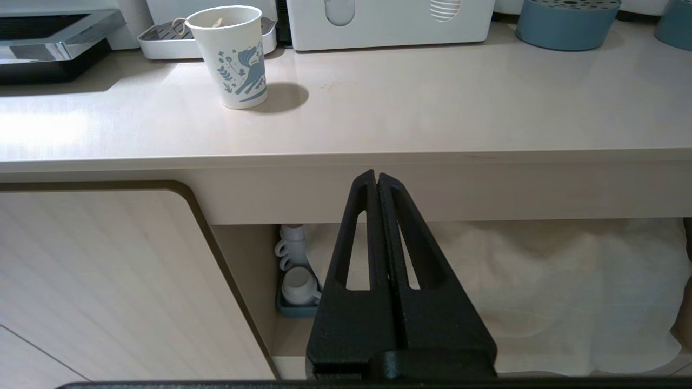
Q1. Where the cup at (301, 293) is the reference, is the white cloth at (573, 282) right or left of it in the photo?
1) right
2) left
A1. 1) right

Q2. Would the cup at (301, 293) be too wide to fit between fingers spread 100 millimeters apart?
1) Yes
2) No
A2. 2) No

